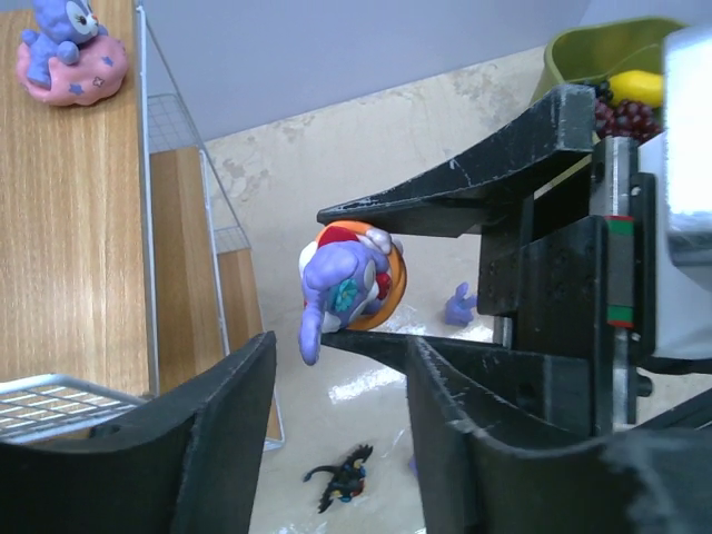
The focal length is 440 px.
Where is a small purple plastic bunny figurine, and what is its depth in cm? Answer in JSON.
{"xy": [68, 22], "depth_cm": 22.9}
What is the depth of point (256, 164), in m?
0.76
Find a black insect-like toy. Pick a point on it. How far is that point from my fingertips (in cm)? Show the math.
Where the fingertips would meet: at (339, 342), depth ≈ 14.8 cm
Black insect-like toy: at (347, 484), depth ≈ 50.5 cm
Ahead = object depth - fingertip depth = 50.5 - 14.8 = 35.7 cm
Right of the fingertips ≈ -1.0 cm
Down from the fingertips ≈ 22.6 cm
Distance = sqrt(ahead^2 + right^2 + down^2) = sqrt(35.7^2 + (-1.0)^2 + 22.6^2) = 42.3 cm
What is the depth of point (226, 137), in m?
0.78
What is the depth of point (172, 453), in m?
0.07
